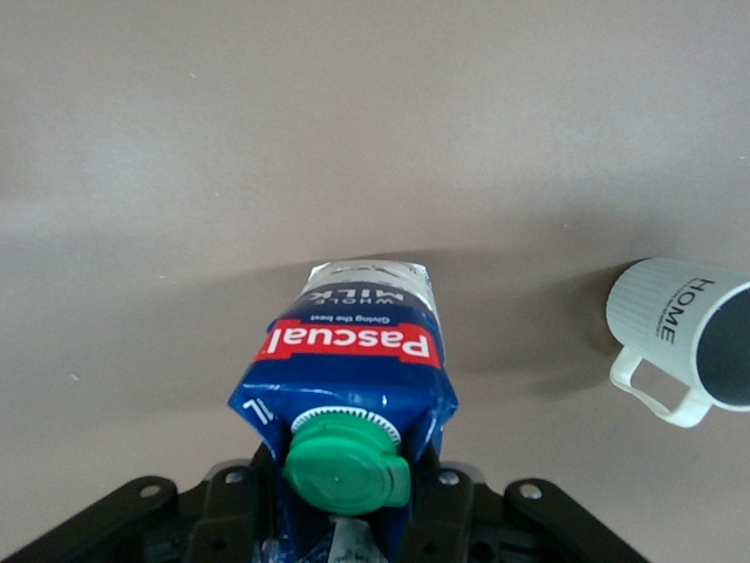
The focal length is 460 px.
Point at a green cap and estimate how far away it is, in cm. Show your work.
Pixel: (345, 466)
Edge pixels: (289, 448), (409, 484)
Apparent size = sqrt((409 - 289)^2 + (484 - 448)^2) = 125 px
Physical size: about 3.4 cm
Distance from the camera = focal length * physical size / apparent size = 460 * 3.4 / 125 = 12.5 cm
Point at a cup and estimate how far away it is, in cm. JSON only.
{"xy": [677, 316], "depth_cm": 27.9}
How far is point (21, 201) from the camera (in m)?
0.31
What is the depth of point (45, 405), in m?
0.34
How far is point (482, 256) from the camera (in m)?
0.34
